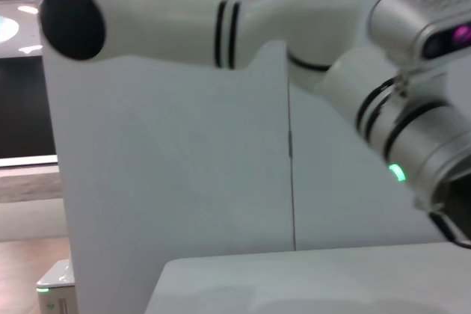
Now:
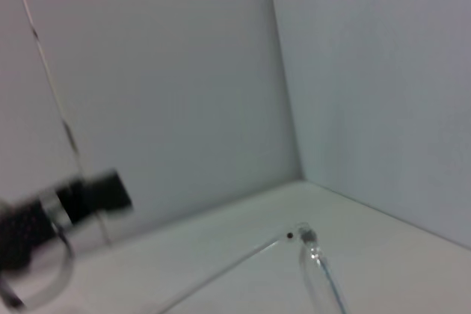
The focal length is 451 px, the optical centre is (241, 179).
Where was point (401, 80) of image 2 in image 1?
out of view
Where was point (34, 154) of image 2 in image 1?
[255, 146]
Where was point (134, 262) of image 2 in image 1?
[319, 267]
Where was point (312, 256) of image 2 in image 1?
out of view
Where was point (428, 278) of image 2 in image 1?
out of view
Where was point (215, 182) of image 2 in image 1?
[412, 213]
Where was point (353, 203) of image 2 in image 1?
out of view
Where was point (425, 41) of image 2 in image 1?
out of view
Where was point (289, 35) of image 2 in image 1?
out of view
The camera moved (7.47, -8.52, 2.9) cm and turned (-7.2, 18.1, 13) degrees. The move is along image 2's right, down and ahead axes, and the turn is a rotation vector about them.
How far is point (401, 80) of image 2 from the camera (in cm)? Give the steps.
Match in image 1: out of view, so can't triangulate
Estimated depth: about 53.1 cm
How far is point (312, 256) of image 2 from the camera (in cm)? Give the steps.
Match in image 1: out of view, so can't triangulate
Estimated depth: about 59.0 cm
